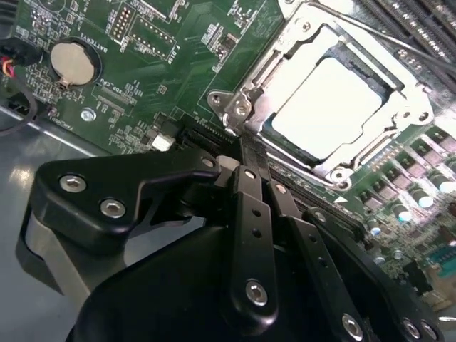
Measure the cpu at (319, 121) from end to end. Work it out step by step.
Real span ≈ 4.4 cm
Edges: (299, 147), (356, 76)
Span in pixels = √((356 − 299)² + (147 − 76)²) = 91 px
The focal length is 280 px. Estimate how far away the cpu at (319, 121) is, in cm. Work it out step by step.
Depth = focal length × real span / span in pixels = 280 × 4.4 / 91 = 13.5 cm
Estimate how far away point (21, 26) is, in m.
0.13
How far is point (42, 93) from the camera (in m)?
0.15
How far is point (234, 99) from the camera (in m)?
0.14
